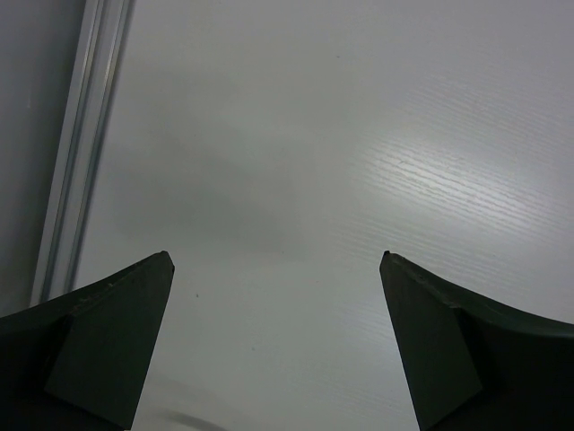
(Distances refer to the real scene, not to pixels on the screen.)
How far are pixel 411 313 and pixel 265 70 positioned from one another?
221 mm

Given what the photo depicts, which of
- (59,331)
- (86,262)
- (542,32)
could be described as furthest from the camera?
(86,262)

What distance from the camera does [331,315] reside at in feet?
1.004

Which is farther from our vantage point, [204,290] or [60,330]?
[204,290]

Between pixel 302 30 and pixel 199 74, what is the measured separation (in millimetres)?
85

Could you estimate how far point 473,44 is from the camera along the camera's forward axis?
25.9 centimetres

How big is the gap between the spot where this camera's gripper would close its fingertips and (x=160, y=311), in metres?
0.049

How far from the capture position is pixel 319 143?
0.278m

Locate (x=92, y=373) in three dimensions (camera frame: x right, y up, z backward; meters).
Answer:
(-0.051, -0.041, -0.090)

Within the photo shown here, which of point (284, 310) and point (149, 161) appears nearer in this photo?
point (149, 161)

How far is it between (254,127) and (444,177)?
15.6 centimetres

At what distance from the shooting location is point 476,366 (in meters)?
0.073

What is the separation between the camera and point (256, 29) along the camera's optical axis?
26.4 centimetres

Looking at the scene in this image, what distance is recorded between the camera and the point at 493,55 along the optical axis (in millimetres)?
260

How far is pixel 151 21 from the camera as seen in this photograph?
266 millimetres

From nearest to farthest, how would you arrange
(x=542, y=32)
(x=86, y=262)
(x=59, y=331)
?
(x=59, y=331), (x=542, y=32), (x=86, y=262)

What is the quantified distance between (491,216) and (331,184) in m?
0.133

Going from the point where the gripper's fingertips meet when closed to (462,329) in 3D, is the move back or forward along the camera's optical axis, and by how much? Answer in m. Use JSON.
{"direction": "back", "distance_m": 0.071}

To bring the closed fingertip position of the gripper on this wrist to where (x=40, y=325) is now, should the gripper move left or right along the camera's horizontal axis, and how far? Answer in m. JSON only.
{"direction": "left", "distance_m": 0.046}

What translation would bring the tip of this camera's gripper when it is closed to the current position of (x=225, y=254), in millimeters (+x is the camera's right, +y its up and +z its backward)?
(-48, -14, -150)

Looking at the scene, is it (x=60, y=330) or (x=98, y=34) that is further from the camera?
(x=98, y=34)

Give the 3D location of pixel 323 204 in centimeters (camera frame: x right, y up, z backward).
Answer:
(2.7, 1.0, -28.7)

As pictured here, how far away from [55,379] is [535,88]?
330 millimetres

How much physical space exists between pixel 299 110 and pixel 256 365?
0.741 feet

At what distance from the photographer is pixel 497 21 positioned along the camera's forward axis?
25.5 cm

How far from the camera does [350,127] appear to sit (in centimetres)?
27.5

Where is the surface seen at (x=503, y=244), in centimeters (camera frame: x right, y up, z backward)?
(17.6, -2.4, -28.7)
